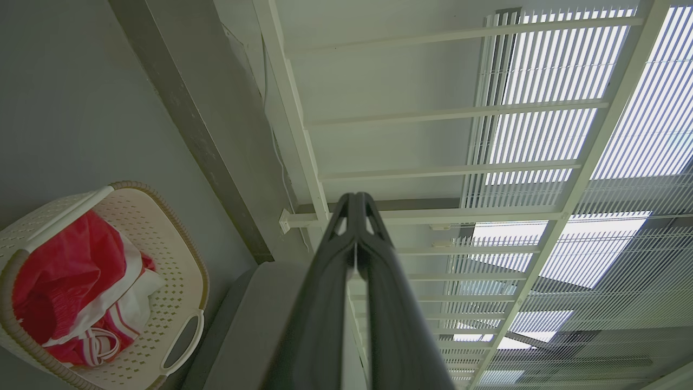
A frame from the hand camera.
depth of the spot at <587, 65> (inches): 28.4
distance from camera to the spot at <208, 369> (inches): 20.7
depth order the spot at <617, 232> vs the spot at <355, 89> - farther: spot at <617, 232>
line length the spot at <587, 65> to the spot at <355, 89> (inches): 26.9
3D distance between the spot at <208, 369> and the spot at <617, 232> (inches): 61.8
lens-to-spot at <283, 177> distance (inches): 40.5
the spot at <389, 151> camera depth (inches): 42.0
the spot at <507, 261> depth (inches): 44.0
